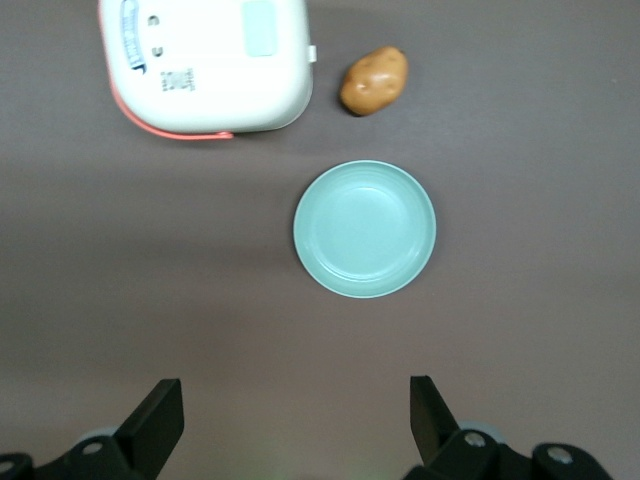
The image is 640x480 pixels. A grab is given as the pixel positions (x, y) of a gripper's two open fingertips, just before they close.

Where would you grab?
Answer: [[356, 52], [390, 113]]

